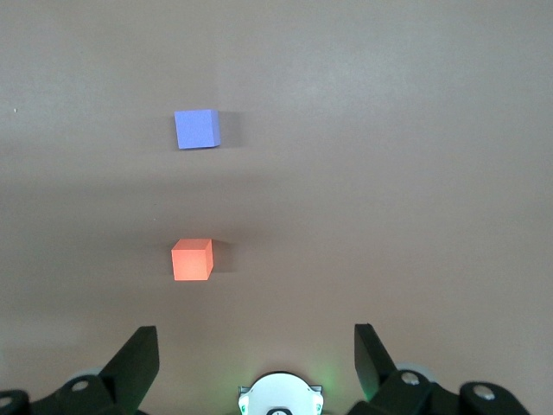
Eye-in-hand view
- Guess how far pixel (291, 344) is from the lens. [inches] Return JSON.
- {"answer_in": 28.0}
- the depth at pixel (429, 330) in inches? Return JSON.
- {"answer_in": 27.5}
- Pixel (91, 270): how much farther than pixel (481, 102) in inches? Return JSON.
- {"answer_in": 3.8}
